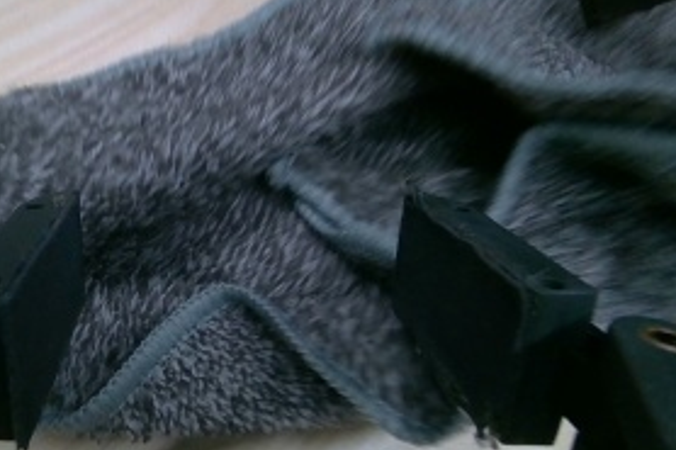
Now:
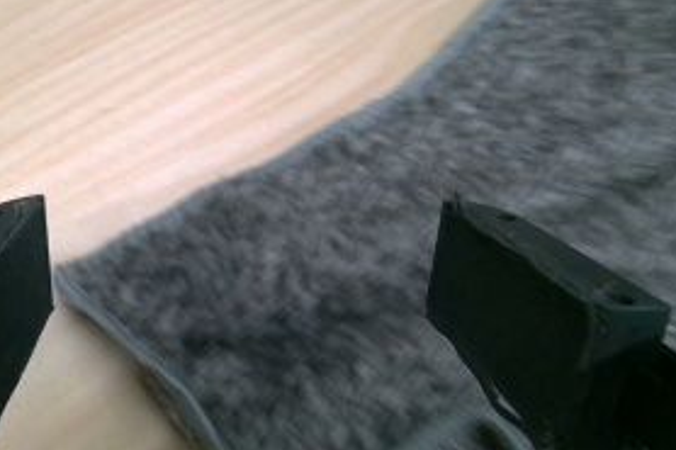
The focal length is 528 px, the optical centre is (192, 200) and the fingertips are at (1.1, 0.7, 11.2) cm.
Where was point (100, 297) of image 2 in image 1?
out of view
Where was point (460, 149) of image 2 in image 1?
[290, 89]
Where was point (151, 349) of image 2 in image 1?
out of view
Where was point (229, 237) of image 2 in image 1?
out of view
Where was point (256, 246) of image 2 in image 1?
[26, 159]
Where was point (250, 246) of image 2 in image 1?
[18, 159]
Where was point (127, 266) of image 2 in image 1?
out of view
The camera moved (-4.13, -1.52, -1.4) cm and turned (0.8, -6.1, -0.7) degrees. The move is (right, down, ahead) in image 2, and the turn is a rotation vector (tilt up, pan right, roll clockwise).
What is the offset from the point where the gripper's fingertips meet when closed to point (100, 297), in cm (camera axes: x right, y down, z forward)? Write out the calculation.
Match in image 1: out of view, so can't triangulate
Depth ≈ 13.9 cm
Right of the camera = (x − centre x) × depth / focal length = (100 − 192) × 13.9 / 528 = -2.4 cm
Down from the camera = (y − centre y) × depth / focal length = (297 − 200) × 13.9 / 528 = 2.6 cm
Offset = (right, down, depth) − fingertips = (-2.4, 2.6, 13.9) − (1.1, 0.7, 11.2) = (-3.5, 1.9, 2.7) cm
Between the fingers? no
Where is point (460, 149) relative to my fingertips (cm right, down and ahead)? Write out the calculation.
Match in image 1: (290, 89)
Lens distortion: small
Corrected for the turn = (290, 89) rotated by (-0.8, 6.1, 0.7) degrees = (351, 95)
Disparity in x = 351 − 460 = -109 px
Pixels from centre = 351 − 192 = 159 px
Depth = (focal length × move right − pixels from centre × move ahead) / disparity = (528 × (-4.13) − 159 × (-1.4)) / (-109) = (-2180.64 − (-222.6)) / (-109) = -1958.04 / (-109) = 18.0 cm
Right of the camera = (x − centre x) × depth / focal length = (460 − 192) × 18.0 / 528 = 9.1 cm
Down from the camera = (y − centre y) × depth / focal length = (149 − 200) × 18.0 / 528 = -1.7 cm
Offset = (right, down, depth) − fingertips = (9.1, -1.7, 18.0) − (1.1, 0.7, 11.2) = (8.0, -2.4, 6.8) cm
Between the fingers? no
